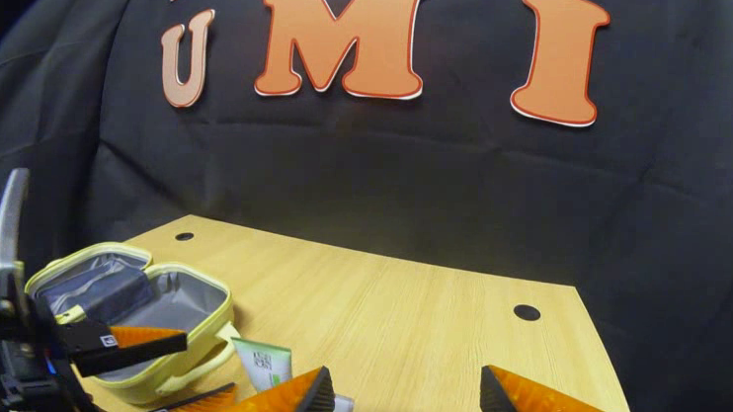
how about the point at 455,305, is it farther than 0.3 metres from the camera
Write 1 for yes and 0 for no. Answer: 1
